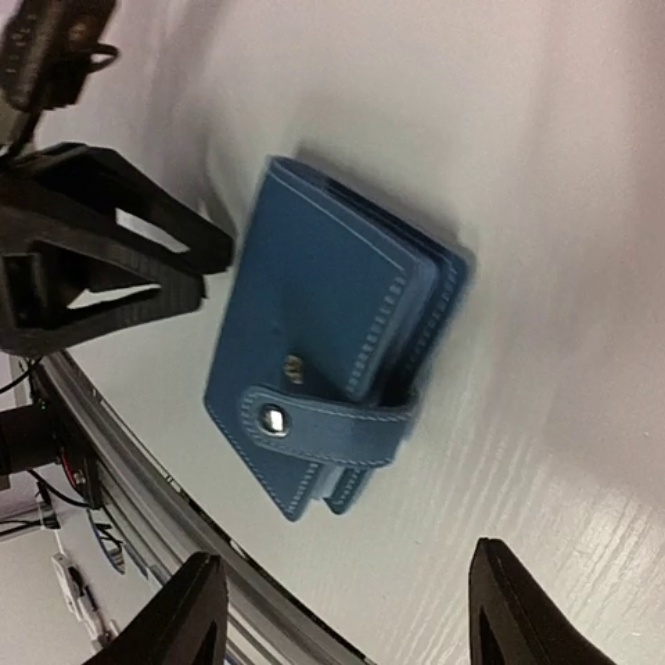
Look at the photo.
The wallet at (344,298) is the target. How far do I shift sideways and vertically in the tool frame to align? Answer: The gripper should go 0.3 centimeters right and 3.9 centimeters up.
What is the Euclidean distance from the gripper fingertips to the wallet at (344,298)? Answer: About 7.1 centimeters straight-line.
